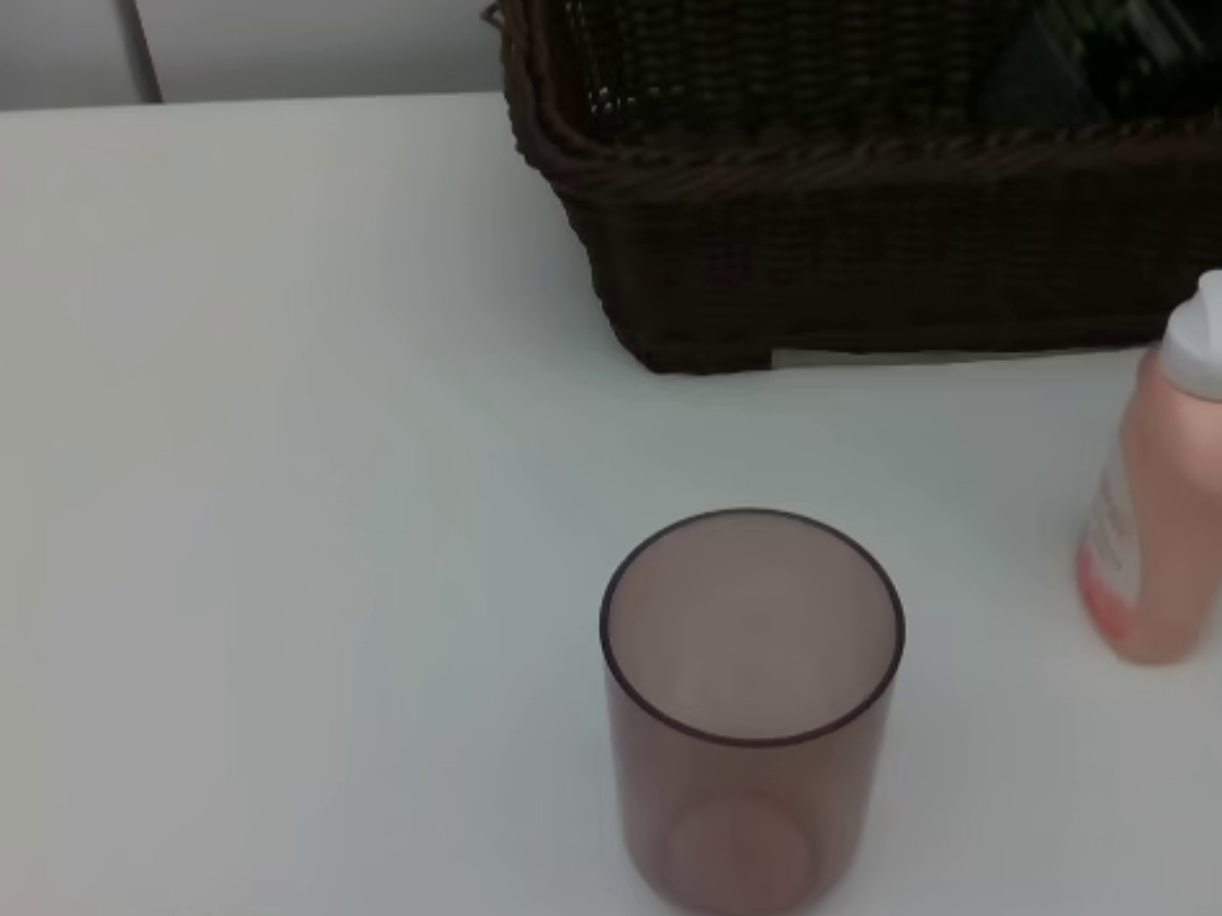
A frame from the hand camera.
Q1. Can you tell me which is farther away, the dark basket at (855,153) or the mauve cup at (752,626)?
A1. The dark basket.

